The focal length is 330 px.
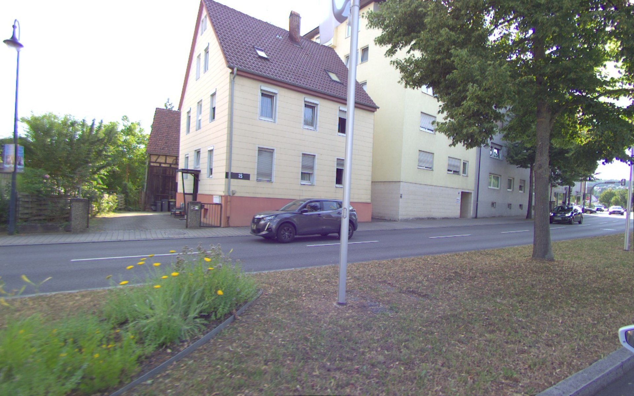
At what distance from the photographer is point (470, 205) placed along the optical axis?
1116 inches

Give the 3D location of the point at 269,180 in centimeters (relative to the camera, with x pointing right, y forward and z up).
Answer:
(-249, 1629, 96)

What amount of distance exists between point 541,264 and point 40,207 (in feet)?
55.9

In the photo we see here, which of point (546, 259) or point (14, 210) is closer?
point (546, 259)

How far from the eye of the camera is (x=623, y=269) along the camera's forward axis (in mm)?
6720

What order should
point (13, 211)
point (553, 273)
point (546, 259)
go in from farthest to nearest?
point (13, 211) → point (546, 259) → point (553, 273)

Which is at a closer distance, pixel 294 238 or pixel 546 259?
pixel 546 259

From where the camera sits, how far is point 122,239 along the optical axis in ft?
35.7

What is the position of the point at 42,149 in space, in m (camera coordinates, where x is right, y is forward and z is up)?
(-11.62, 13.64, 2.03)

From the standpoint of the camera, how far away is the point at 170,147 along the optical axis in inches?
1151

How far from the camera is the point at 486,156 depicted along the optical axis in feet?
98.0

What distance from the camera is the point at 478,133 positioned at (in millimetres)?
5602

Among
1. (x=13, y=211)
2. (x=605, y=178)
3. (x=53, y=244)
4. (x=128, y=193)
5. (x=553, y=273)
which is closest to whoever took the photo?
(x=553, y=273)

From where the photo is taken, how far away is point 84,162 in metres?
15.7

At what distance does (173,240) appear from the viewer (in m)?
10.5

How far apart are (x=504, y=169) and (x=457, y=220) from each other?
1354cm

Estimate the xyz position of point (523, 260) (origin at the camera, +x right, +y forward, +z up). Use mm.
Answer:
(4353, 6947, -1232)

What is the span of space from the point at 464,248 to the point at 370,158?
1189 cm

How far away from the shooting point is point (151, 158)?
28.7 meters

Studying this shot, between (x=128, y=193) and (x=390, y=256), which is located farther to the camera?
(x=128, y=193)

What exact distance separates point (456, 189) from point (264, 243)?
2098cm

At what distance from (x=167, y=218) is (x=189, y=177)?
3425mm

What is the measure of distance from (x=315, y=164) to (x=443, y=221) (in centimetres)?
982
